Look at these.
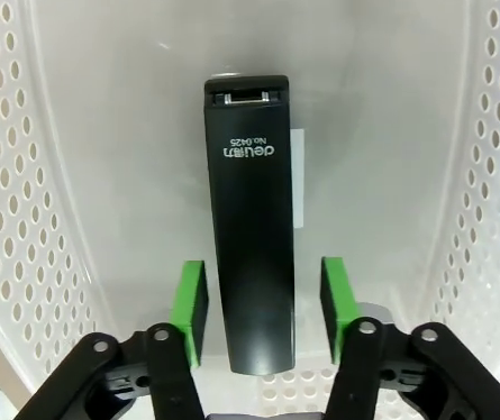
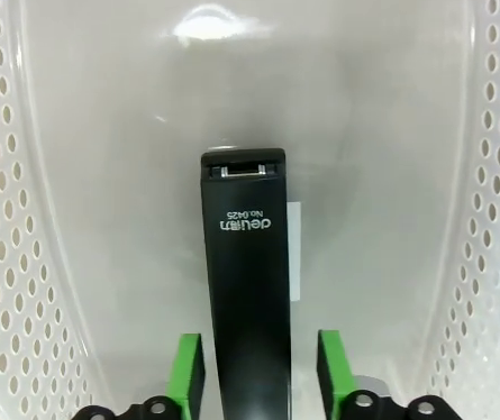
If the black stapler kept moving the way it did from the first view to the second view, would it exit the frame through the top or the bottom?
the bottom
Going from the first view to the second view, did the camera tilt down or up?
up
